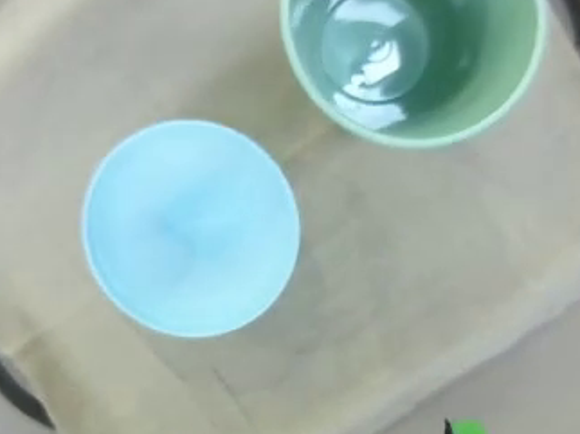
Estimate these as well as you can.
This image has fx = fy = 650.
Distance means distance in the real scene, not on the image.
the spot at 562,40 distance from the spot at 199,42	0.216 m
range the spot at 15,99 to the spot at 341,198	0.192 m
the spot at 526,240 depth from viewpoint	0.376 m
